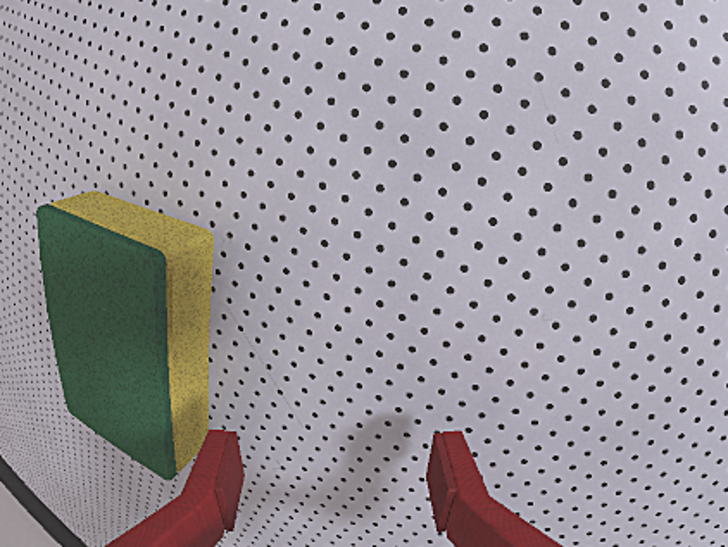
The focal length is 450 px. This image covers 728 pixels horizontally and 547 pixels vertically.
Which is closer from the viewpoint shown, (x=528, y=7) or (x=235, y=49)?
(x=528, y=7)

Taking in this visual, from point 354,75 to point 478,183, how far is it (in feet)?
0.158

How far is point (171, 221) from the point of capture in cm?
15.7

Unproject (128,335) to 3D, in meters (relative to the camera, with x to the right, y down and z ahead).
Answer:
(-0.086, 0.023, 0.147)

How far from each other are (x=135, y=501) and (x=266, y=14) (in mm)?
319

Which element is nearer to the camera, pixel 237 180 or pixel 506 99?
pixel 506 99

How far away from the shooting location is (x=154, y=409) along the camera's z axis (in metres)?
0.158

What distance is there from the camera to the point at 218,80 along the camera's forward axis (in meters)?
0.138

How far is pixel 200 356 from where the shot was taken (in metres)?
0.173

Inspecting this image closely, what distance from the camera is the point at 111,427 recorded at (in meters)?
0.177

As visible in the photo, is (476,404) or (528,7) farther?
(476,404)

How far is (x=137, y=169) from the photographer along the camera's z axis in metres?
0.163

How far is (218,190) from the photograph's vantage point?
15.3 centimetres

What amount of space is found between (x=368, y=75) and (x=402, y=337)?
0.275ft

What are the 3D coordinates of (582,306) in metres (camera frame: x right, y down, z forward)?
(0.066, 0.010, 0.124)

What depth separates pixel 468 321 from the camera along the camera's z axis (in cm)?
13.8

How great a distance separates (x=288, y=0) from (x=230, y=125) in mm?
46
